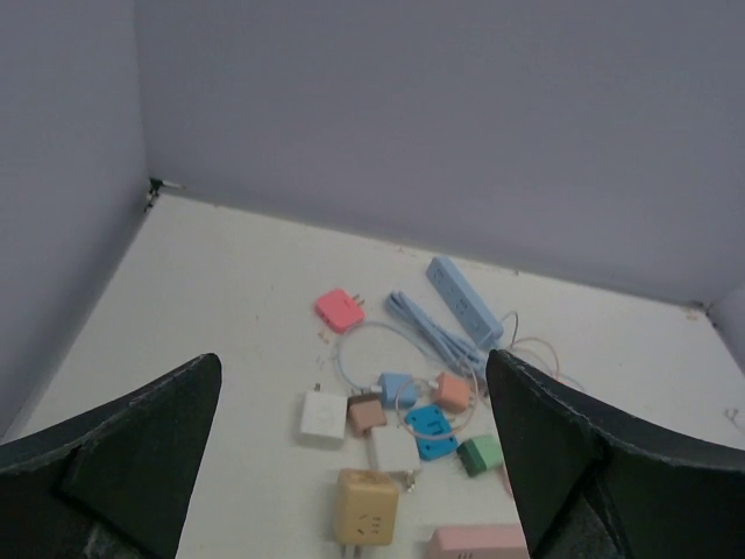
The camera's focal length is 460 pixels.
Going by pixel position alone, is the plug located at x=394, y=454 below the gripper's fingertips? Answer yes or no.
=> yes
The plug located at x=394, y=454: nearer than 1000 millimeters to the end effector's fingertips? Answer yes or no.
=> yes
